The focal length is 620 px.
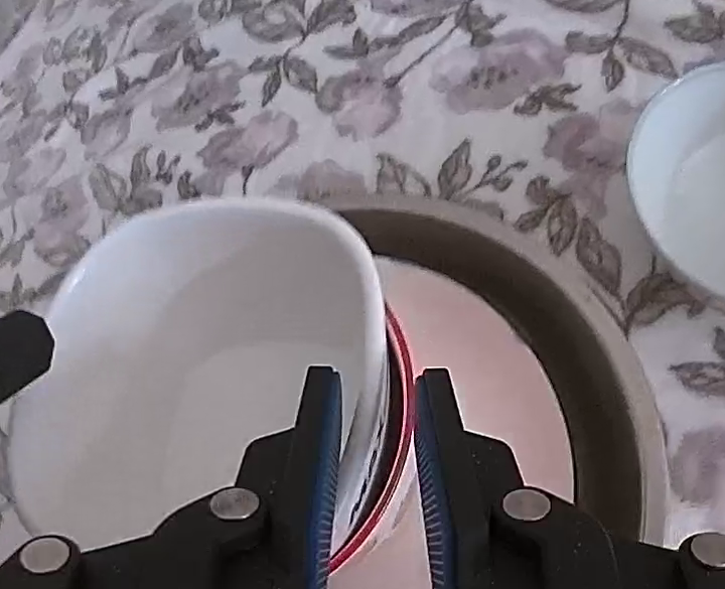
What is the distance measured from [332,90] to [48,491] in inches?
11.36

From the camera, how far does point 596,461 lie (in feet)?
0.558

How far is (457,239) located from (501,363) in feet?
0.166

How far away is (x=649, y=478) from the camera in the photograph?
6.30 inches

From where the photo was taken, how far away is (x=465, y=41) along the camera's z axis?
341 millimetres

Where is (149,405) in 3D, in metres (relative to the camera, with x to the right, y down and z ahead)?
(-0.064, 0.035, 0.178)

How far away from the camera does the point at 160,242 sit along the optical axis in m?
0.180

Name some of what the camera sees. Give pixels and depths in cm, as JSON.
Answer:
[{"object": "wider grey-rimmed plate", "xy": [597, 319], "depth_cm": 18.7}]

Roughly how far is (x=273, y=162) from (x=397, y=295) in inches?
6.52

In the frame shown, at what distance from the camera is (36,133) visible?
479 millimetres

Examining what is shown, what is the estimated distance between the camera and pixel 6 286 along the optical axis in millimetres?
398

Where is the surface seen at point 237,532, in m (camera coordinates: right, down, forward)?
(-0.016, 0.031, 0.076)

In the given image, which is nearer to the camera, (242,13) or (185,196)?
(185,196)

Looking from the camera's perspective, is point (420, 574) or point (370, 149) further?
point (370, 149)

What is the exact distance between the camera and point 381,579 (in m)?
0.198

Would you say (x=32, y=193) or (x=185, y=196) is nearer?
(x=185, y=196)

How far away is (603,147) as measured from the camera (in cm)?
28.0

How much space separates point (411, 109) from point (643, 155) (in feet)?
0.494
